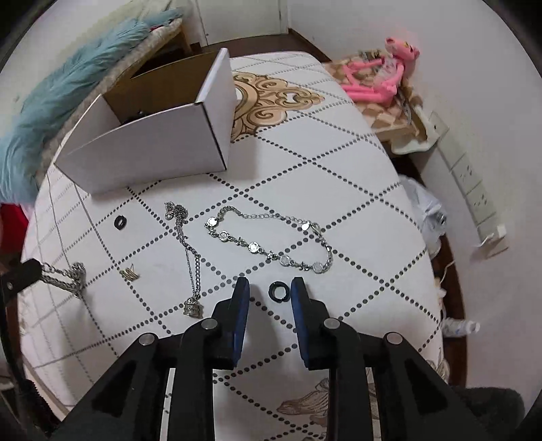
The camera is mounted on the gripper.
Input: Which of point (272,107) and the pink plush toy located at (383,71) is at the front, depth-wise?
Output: point (272,107)
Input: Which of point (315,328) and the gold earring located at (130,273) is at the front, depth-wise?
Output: point (315,328)
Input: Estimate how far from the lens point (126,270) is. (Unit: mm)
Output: 143 mm
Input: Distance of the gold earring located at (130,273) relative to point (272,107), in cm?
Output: 21.7 cm
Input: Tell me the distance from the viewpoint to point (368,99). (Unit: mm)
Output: 529 mm
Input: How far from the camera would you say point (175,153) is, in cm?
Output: 14.4 cm
